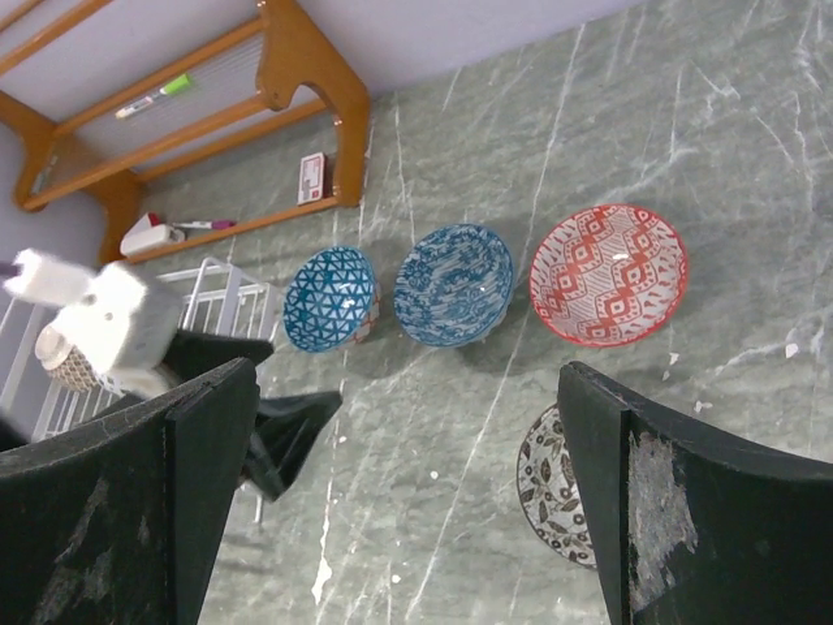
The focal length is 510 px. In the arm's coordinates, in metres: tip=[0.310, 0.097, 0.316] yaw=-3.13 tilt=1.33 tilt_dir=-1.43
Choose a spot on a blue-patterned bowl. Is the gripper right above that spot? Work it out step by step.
Blue-patterned bowl: pixel (456, 280)
Spot straight below the gripper: (612, 469)
Gap right in the picture ≈ -0.122 m
Gap up in the picture ≈ 0.185 m
Picture right, in the arm's axes = (cos(yaw), sin(yaw)) = (cos(-3.13), sin(-3.13)) = (-1.000, -0.012)
Picture up, in the arm's axes = (-sin(yaw), cos(yaw)) = (0.012, -1.000)
Move = gap right × picture right + gap up × picture up = -0.122 × (-1.000, -0.012) + 0.185 × (0.012, -1.000) = (0.124, -0.184) m
Goal = tip + move = (0.310, 0.097) + (0.124, -0.184) = (0.434, -0.087) m
Distance to move = √(0.124² + (-0.184)²) = 0.222 m
Lined up (within 0.02 m)? 0.222 ≥ 0.02, so no
